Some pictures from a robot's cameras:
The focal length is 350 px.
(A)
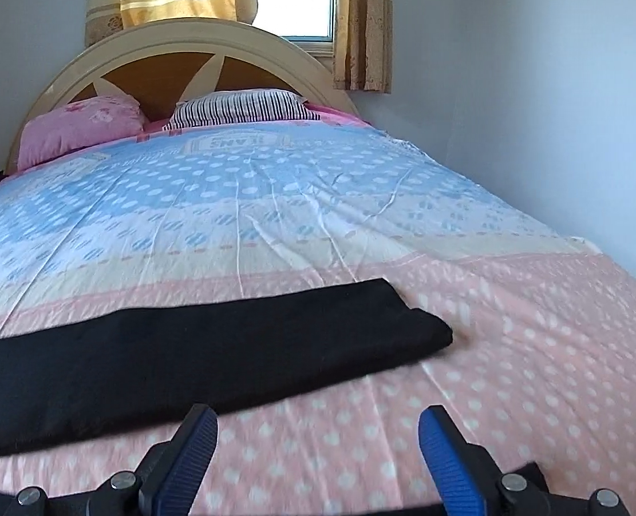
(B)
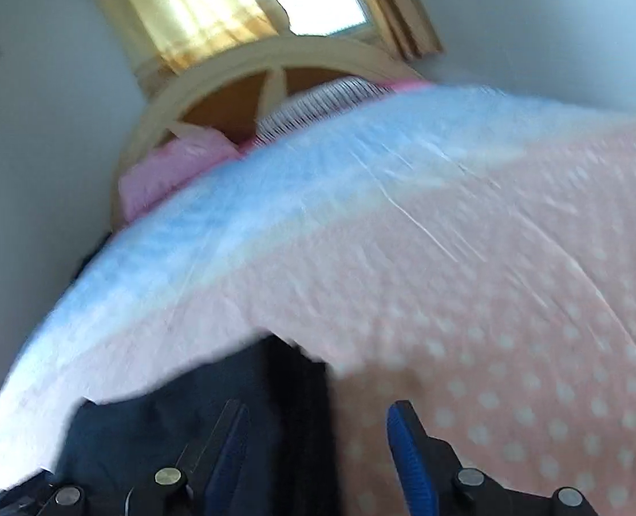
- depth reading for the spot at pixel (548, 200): 28.7 centimetres.
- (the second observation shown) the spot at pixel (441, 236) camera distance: 31.5 centimetres.
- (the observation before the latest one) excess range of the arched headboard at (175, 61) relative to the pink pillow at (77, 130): 33.3 centimetres.
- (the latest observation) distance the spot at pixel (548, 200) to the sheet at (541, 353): 19.0 centimetres.
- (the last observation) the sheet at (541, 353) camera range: 16.6 centimetres.
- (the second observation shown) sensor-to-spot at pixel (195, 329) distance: 37.9 centimetres.
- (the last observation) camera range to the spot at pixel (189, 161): 141.5 centimetres.
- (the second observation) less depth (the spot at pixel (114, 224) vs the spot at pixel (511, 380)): The spot at pixel (511, 380).
